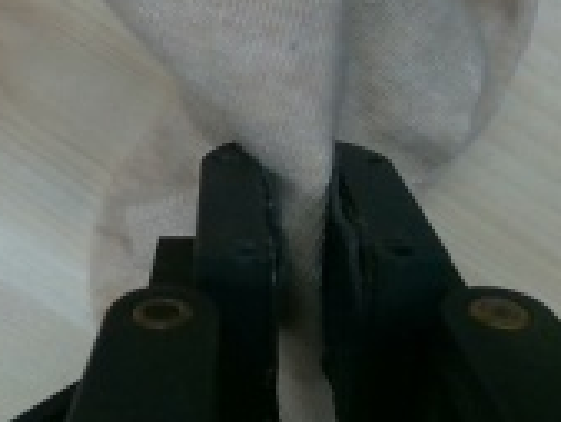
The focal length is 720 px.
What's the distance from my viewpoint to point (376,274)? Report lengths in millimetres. 79 mm
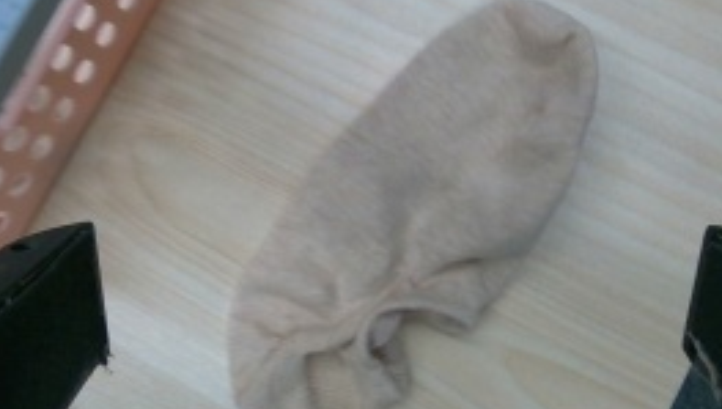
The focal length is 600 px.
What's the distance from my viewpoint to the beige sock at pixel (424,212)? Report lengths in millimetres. 217 mm
